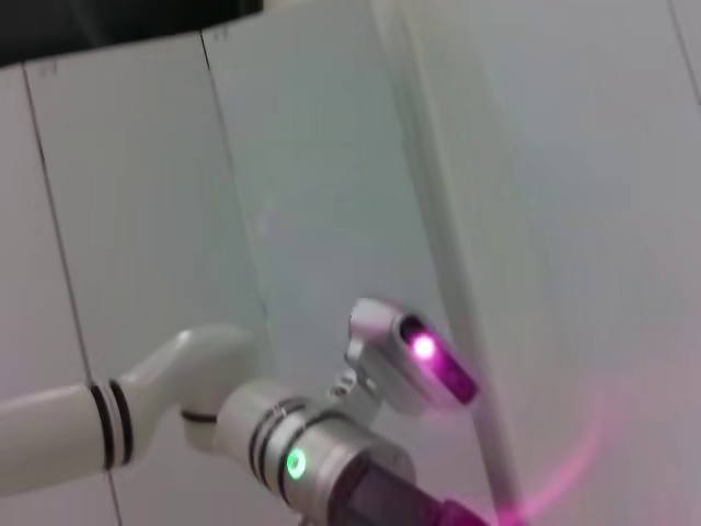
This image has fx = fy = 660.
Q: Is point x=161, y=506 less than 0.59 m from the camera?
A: no
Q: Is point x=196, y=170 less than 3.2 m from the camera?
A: yes
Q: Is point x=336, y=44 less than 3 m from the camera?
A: yes
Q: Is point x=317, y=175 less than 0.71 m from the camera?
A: no
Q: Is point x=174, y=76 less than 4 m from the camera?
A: yes
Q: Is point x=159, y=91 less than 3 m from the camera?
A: yes
